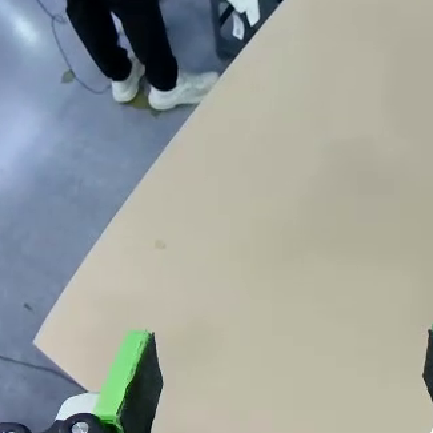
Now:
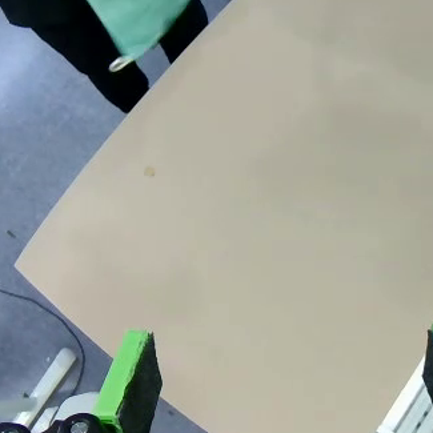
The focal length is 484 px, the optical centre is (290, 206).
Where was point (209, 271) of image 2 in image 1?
[226, 337]
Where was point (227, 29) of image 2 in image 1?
[227, 92]
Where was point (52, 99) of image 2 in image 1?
[60, 171]
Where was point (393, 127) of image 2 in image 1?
[395, 180]
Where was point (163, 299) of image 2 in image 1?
[182, 368]
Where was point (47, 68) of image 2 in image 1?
[53, 141]
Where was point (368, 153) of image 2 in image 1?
[373, 209]
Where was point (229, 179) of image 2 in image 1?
[239, 246]
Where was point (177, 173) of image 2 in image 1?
[187, 244]
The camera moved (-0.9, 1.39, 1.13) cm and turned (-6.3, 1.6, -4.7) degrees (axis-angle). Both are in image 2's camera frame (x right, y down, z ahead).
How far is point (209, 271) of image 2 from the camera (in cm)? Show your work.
Match in image 1: (226, 337)
Lens distortion: small
Without the rotation = (226, 337) rotated by (6.3, -1.6, 4.7) degrees = (206, 276)
Disparity in y = 276 − 271 = 5 px, too small to triangulate
Depth by eye ≈ 69.0 cm
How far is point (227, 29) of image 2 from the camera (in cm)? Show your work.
Match in image 1: (227, 92)
Lens distortion: too large to triangulate
Depth by eye ≈ 82.4 cm
